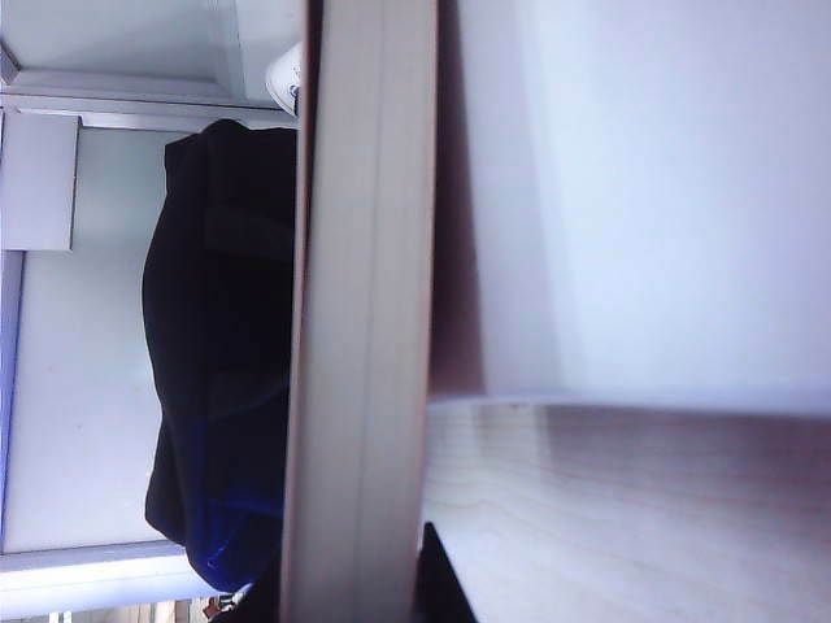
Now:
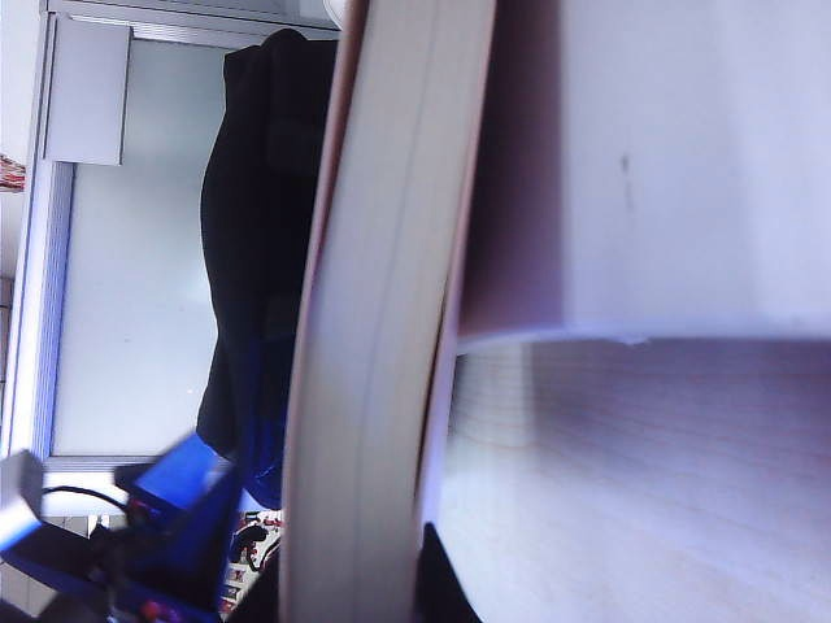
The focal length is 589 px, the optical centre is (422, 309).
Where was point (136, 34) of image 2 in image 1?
[85, 123]
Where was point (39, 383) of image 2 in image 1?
out of view
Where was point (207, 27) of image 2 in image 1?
[154, 114]
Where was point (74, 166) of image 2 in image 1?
[24, 254]
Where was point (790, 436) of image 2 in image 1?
[678, 479]
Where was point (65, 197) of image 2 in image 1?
[14, 286]
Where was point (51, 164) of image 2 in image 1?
out of view
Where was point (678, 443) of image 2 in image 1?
[595, 491]
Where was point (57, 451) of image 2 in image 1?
[8, 547]
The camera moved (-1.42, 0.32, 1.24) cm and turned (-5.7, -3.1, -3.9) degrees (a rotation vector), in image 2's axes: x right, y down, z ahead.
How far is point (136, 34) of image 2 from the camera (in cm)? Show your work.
Match in image 1: (85, 123)
Lens distortion: small
Without the rotation = (85, 123) rotated by (5.7, 3.1, 3.9) degrees = (129, 41)
Disparity in x = 129 - 136 = -7 px, too small to triangulate
Estimated depth ≈ 75.6 cm
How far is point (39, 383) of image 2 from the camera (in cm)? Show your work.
Match in image 1: out of view, so can't triangulate
Estimated depth ≈ 68.8 cm
